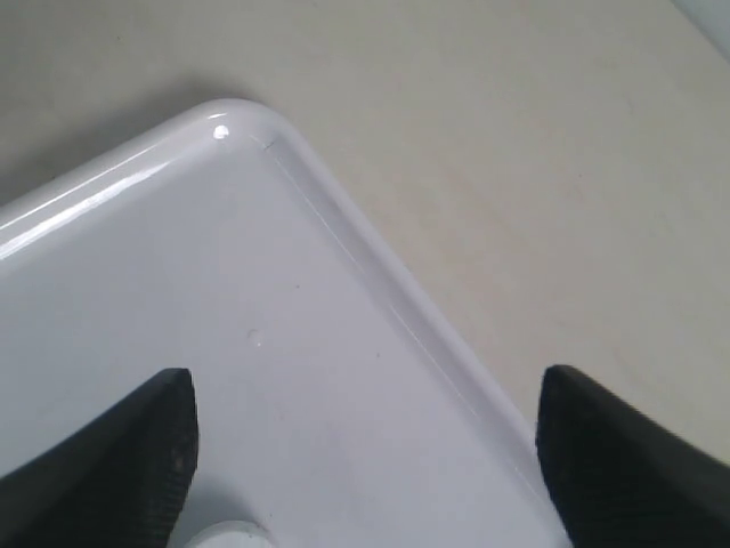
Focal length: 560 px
the spot at pixel (42, 451) range from camera (meters): 0.191
the spot at pixel (294, 25) range from camera (meters): 0.266
the spot at pixel (199, 469) range from camera (meters): 0.201
